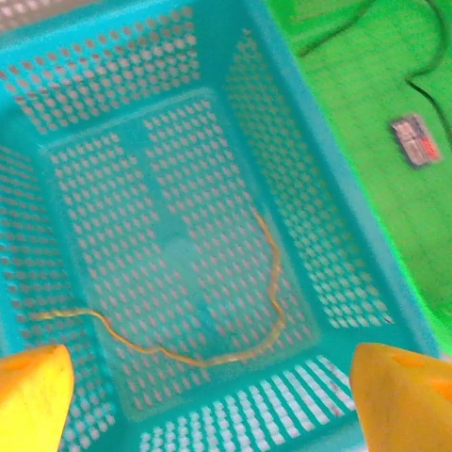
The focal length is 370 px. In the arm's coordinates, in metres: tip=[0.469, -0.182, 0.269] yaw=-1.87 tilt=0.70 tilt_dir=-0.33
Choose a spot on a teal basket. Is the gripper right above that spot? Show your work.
Teal basket: at (113, 138)
Going straight down, the gripper lands at: (204, 333)
Gap right in the image ≈ -0.089 m
Gap up in the image ≈ 0.186 m
Image right, in the arm's axes = (cos(yaw), sin(yaw)) = (cos(-1.87), sin(-1.87)) = (-0.295, -0.956)
Image up, in the arm's axes = (-sin(yaw), cos(yaw)) = (0.956, -0.295)
Move = gap right * image right + gap up * image up = -0.089 * (-0.295, -0.956) + 0.186 * (0.956, -0.295) = (0.204, 0.030) m
Target = tip + move = (0.469, -0.182) + (0.204, 0.030) = (0.673, -0.152) m
Distance to move = sqrt(0.204^2 + 0.030^2) = 0.206 m
Lined up (within 0.02 m)? 0.206 >= 0.02, so no
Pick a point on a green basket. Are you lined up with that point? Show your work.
Green basket: at (445, 228)
Going straight down, the gripper lands at: (204, 333)
Gap right in the image ≈ 0.232 m
Gap up in the image ≈ 0.093 m
Image right, in the arm's axes = (cos(yaw), sin(yaw)) = (cos(-1.87), sin(-1.87)) = (-0.295, -0.956)
Image up, in the arm's axes = (-sin(yaw), cos(yaw)) = (0.956, -0.295)
Move = gap right * image right + gap up * image up = 0.232 * (-0.295, -0.956) + 0.093 * (0.956, -0.295) = (0.020, -0.249) m
Target = tip + move = (0.469, -0.182) + (0.020, -0.249) = (0.489, -0.431) m
Distance to move = sqrt(0.020^2 + (-0.249)^2) = 0.250 m
Lined up (within 0.02 m)? 0.250 >= 0.02, so no
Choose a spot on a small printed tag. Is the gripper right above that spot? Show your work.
Small printed tag: at (421, 148)
Going straight down, the gripper lands at: (204, 333)
Gap right in the image ≈ 0.217 m
Gap up in the image ≈ 0.174 m
Image right, in the arm's axes = (cos(yaw), sin(yaw)) = (cos(-1.87), sin(-1.87)) = (-0.295, -0.956)
Image up, in the arm's axes = (-sin(yaw), cos(yaw)) = (0.956, -0.295)
Move = gap right * image right + gap up * image up = 0.217 * (-0.295, -0.956) + 0.174 * (0.956, -0.295) = (0.102, -0.259) m
Target = tip + move = (0.469, -0.182) + (0.102, -0.259) = (0.571, -0.441) m
Distance to move = sqrt(0.102^2 + (-0.259)^2) = 0.278 m
Lined up (within 0.02 m)? 0.278 >= 0.02, so no
